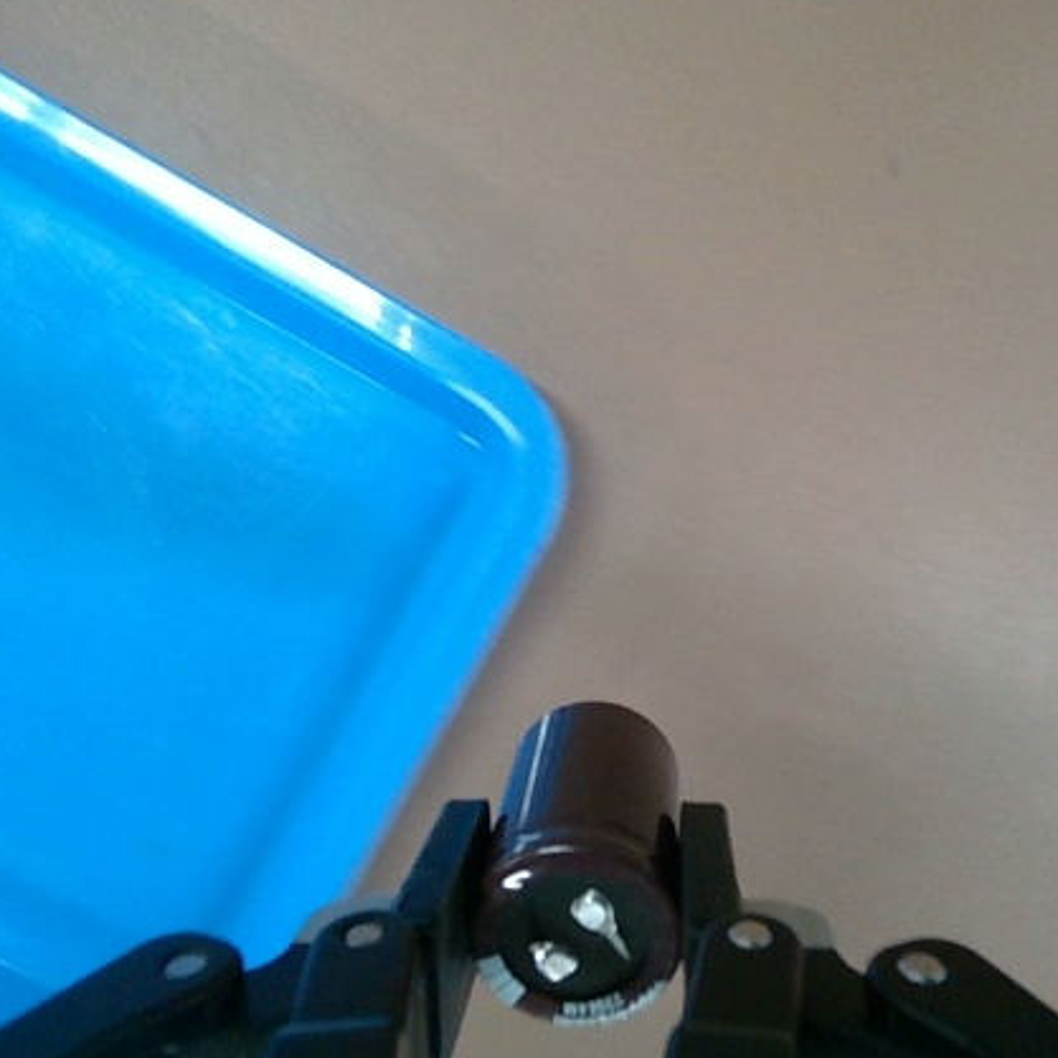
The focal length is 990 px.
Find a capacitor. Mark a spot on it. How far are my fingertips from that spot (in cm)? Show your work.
Where the fingertips would meet: at (580, 895), depth ≈ 16.4 cm
Capacitor: at (579, 917), depth ≈ 12.9 cm
Forward = object depth - fingertip depth = 12.9 - 16.4 = -3.5 cm
Right of the fingertips ≈ 0.2 cm
Down from the fingertips ≈ -1.1 cm
Total distance = √(forward² + right² + down²) = √((-3.5)² + 0.2² + (-1.1)²) = 3.7 cm
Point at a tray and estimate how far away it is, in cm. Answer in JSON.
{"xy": [191, 518], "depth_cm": 29.4}
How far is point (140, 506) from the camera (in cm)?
29.3
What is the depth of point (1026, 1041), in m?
0.097
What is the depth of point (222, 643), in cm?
29.9
